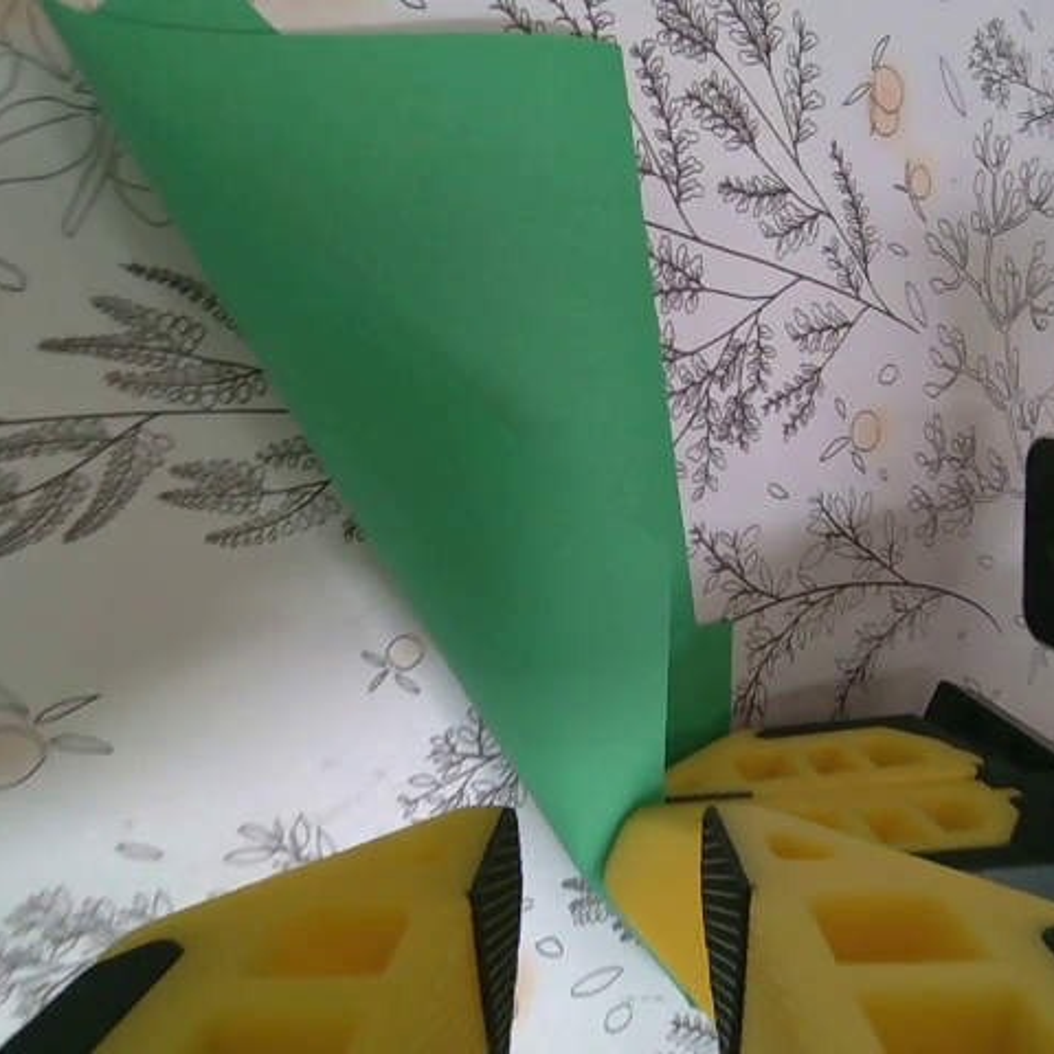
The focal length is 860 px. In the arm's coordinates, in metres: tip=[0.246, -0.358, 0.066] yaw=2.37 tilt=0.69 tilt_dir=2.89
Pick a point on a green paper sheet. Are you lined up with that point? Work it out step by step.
Green paper sheet: pixel (409, 209)
Where the gripper would land if lowered straight down: (424, 714)
Offset right in the picture ≈ -0.004 m
Offset up in the picture ≈ 0.074 m
Picture right, in the arm's axes = (cos(yaw), sin(yaw)) = (cos(2.37), sin(2.37)) = (-0.717, 0.697)
Picture up, in the arm's axes = (-sin(yaw), cos(yaw)) = (-0.697, -0.717)
Move = offset right × picture right + offset up × picture up = -0.004 × (-0.717, 0.697) + 0.074 × (-0.697, -0.717) = (-0.049, -0.056) m
Target = tip + move = (0.246, -0.358) + (-0.049, -0.056) = (0.197, -0.414) m
Distance to move = √((-0.049)² + (-0.056)²) = 0.074 m
Lined up (within 0.02 m)? 0.074 ≥ 0.02, so no
